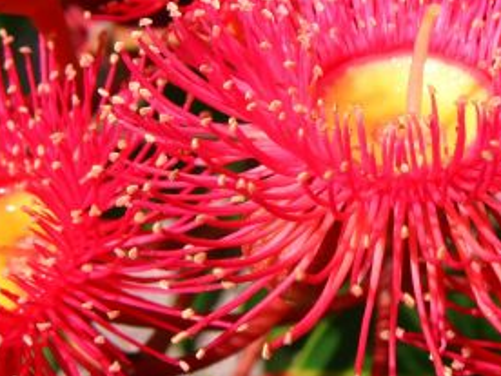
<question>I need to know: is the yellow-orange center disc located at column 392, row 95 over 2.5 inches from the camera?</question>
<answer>Yep</answer>
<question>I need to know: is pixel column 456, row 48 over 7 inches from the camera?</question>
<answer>Nope</answer>
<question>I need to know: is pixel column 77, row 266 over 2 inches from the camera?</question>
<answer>Yep</answer>
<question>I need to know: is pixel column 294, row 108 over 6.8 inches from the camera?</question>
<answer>Nope</answer>
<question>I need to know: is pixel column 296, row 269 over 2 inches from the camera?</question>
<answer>Yep</answer>
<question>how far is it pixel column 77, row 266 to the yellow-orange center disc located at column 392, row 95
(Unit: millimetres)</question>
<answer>Around 28 millimetres</answer>
